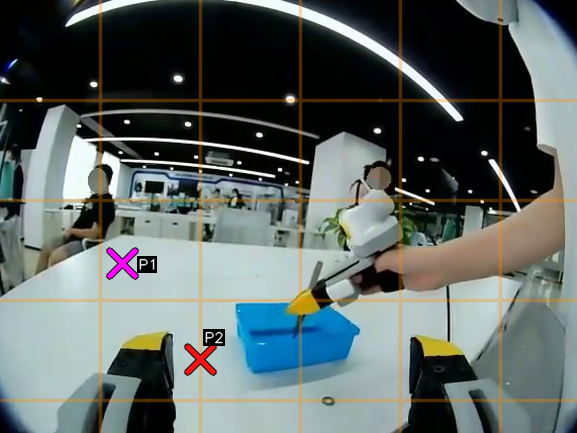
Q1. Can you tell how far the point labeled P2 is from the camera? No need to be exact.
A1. Around 0.22 meters.

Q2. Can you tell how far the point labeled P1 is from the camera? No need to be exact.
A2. Around 0.51 meters.

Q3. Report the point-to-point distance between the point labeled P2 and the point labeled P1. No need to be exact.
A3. Around 0.50 meters.

